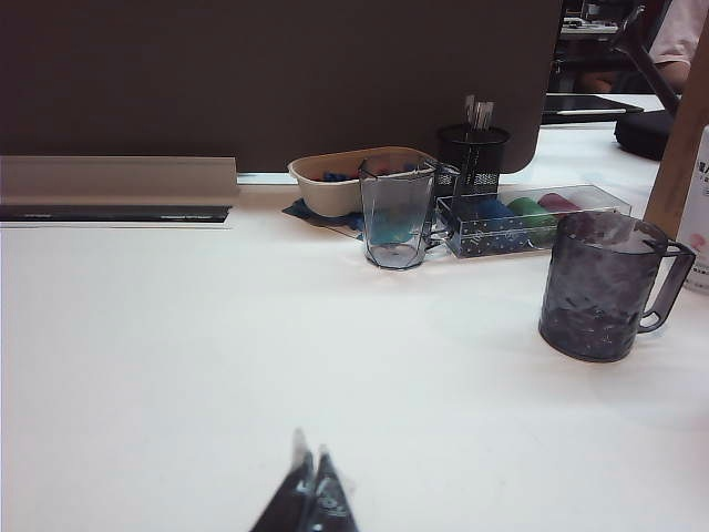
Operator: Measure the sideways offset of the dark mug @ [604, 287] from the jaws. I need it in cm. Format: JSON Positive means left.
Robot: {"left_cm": -18.1}
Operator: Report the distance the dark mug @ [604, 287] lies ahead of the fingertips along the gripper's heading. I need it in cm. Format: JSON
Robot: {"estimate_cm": 24.7}
